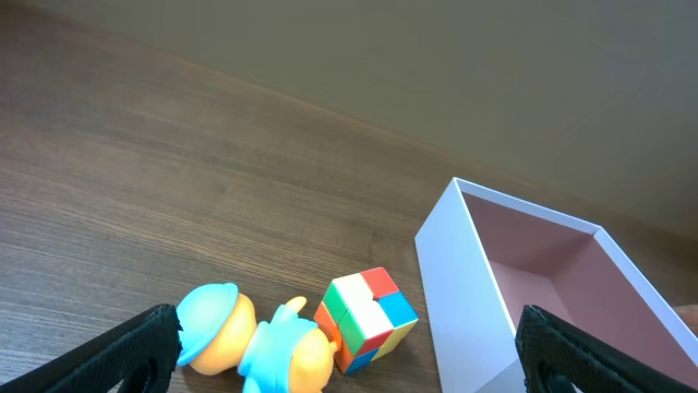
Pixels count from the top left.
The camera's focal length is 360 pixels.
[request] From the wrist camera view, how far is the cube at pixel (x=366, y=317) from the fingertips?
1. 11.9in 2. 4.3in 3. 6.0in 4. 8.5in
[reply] 3
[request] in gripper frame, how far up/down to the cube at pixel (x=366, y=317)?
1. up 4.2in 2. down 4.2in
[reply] 2
